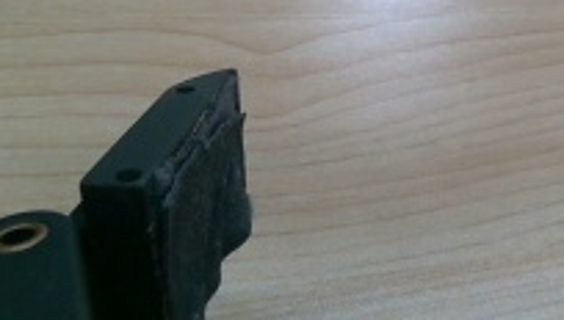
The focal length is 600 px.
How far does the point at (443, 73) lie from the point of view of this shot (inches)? The depth is 6.7 inches.
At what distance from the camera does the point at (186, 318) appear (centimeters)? 7.8 centimeters or so.
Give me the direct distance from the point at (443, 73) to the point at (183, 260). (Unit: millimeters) Around 117 millimeters.
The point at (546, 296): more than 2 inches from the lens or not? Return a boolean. true
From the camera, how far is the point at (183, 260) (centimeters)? The point at (183, 260) sits about 7.6 centimeters away.
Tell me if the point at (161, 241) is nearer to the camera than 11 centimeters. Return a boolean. true
